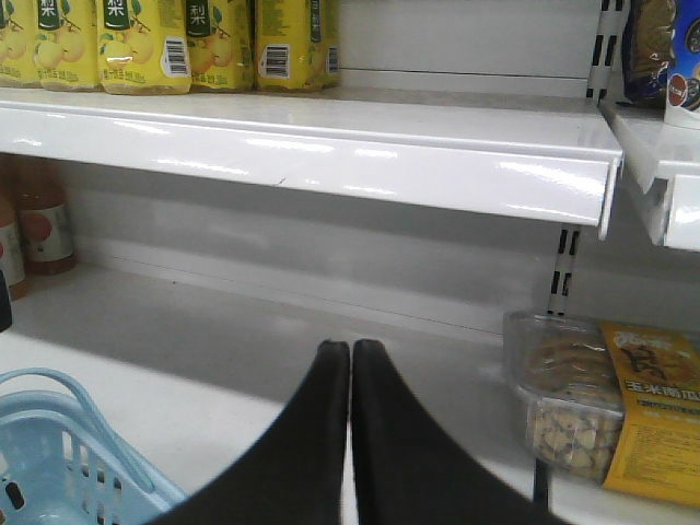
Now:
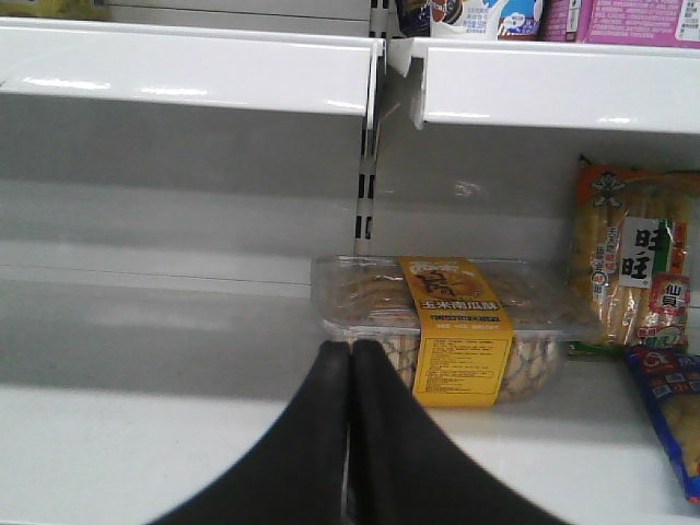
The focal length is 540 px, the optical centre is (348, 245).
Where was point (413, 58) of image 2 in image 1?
[657, 179]
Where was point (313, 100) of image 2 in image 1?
[544, 208]
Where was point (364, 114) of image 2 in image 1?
[597, 224]
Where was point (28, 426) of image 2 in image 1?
[248, 433]
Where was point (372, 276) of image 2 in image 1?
[570, 342]
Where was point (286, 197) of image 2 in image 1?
[481, 246]
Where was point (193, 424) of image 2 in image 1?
hidden
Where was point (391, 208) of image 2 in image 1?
[594, 267]
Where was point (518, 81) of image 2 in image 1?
out of view
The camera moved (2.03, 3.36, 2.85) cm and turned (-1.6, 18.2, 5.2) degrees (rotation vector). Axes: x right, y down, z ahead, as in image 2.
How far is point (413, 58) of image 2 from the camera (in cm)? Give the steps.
Same point in image 1: (657, 179)
Lens distortion: small
Without the rotation = (657, 179) rotated by (1.6, -18.2, -5.2) degrees = (453, 154)
Shift in y = 154 − 58 = 96 px
Pixels from centre = 154 − 245 = -91 px
Depth = (focal length × move down − pixels from centre × move ahead) / shift = (540 × 3.36 − (-91) × 2.85) / 96 = (1814.4 − (-259.35)) / 96 = 2073.75 / 96 = 21.6 cm
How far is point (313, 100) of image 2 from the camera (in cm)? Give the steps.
Same point in image 1: (544, 208)
Lens distortion: small
Without the rotation = (544, 208) rotated by (1.6, -18.2, -5.2) degrees = (360, 186)
Shift in y = 186 − 100 = 86 px
Pixels from centre = 186 − 245 = -59 px
Depth = (focal length × move down − pixels from centre × move ahead) / shift = (540 × 3.36 − (-59) × 2.85) / 86 = (1814.4 − (-168.15)) / 86 = 1982.55 / 86 = 23.1 cm
